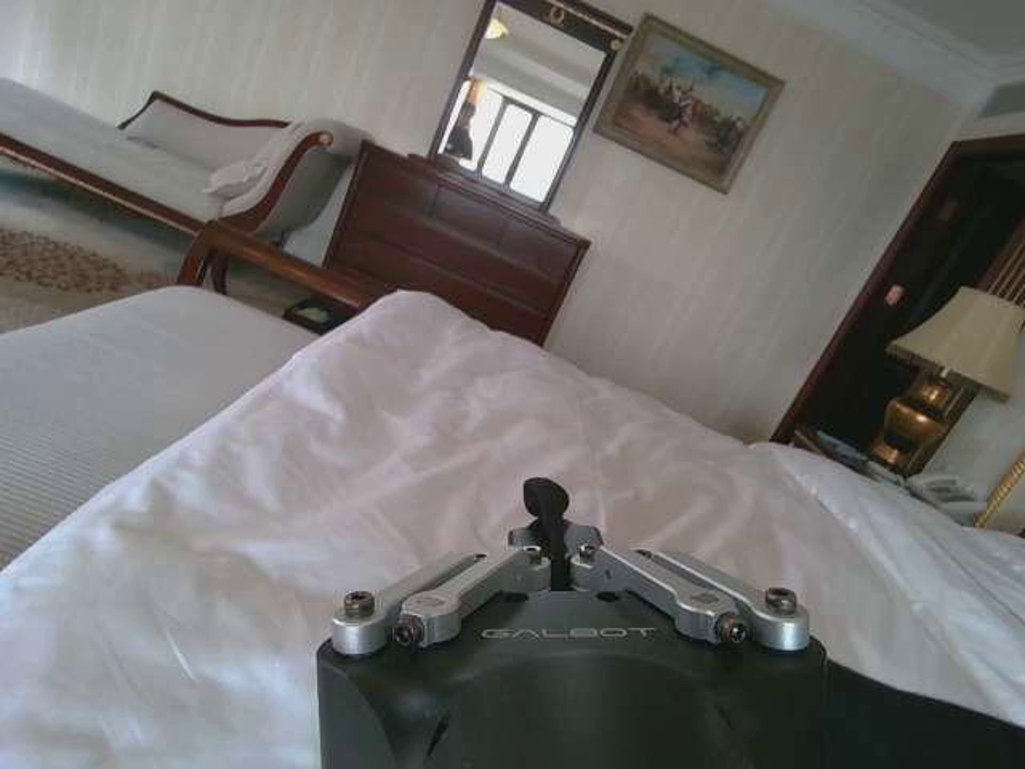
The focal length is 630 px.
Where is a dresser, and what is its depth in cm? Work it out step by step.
Position in the image: (422, 228)
Edges: (345, 202), (569, 283)
Apparent size = sqrt((569 - 345)**2 + (283 - 202)**2) = 238 px
Actual size ~ 114.2 cm
Distance from the camera = focal length * actual size / apparent size = 630 * 114.2 / 238 = 302.3 cm
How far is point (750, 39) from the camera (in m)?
3.182
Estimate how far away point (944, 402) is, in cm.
237.9
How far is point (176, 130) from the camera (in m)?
3.216
